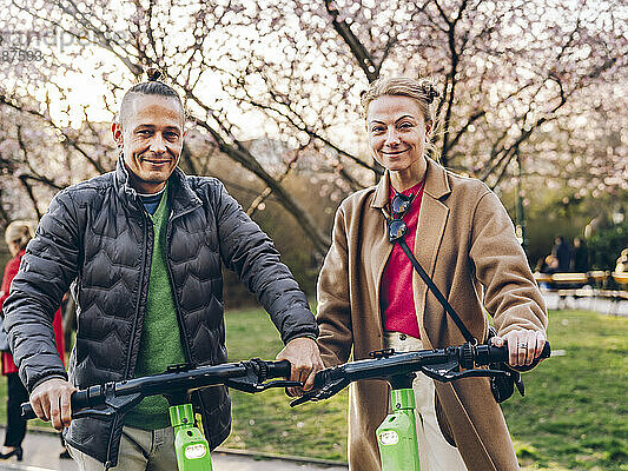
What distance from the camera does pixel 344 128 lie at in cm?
917

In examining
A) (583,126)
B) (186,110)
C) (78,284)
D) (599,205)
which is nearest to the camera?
(78,284)

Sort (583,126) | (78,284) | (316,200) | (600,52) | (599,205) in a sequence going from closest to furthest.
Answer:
1. (78,284)
2. (600,52)
3. (583,126)
4. (316,200)
5. (599,205)

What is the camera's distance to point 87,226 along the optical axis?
2503mm

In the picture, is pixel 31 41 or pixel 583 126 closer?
pixel 31 41

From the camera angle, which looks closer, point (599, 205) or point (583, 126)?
point (583, 126)

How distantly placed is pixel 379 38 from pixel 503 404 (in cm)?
385

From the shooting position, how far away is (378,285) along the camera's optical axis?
2808 mm

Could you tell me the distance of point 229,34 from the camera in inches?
307

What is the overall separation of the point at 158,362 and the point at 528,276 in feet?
3.97

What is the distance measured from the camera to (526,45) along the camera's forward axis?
28.8 feet

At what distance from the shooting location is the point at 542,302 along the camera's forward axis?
258 cm

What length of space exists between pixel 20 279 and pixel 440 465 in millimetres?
1471

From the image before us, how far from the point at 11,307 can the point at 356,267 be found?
1191 millimetres

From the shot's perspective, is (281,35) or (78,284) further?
(281,35)

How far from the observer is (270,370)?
2.22 m

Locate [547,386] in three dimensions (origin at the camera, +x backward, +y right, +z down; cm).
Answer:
(-890, 255, 165)

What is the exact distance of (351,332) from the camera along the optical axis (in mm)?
2962

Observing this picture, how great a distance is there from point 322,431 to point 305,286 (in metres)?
13.5

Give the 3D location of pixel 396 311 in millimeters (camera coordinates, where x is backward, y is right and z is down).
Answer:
(-2795, 283, 261)

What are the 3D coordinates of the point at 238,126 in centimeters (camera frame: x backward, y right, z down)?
(-820, -76, -110)

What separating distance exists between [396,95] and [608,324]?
12899 mm

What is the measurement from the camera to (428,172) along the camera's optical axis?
2.89m
